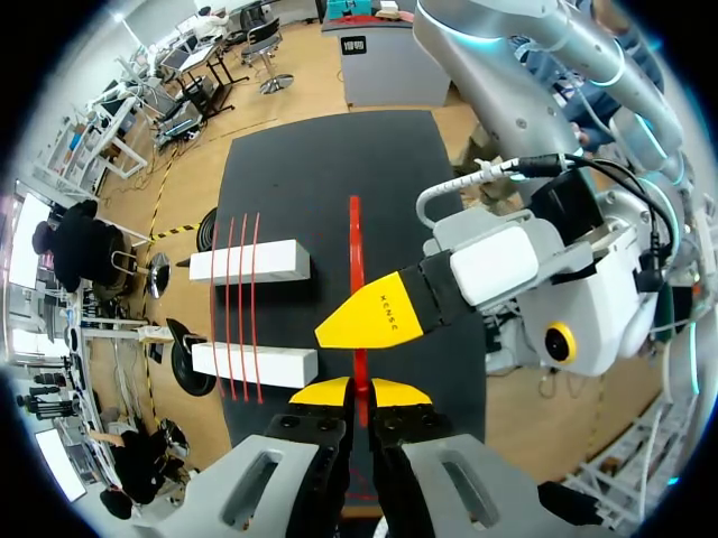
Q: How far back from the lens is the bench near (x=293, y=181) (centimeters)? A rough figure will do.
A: 60cm
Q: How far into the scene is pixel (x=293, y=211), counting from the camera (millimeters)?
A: 579mm
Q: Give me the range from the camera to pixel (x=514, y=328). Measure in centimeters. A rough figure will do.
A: 107cm
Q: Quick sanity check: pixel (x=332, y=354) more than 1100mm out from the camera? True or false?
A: false
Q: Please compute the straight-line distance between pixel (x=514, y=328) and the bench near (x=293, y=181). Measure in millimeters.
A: 1229mm
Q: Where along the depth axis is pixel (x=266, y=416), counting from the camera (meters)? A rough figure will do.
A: 0.49m
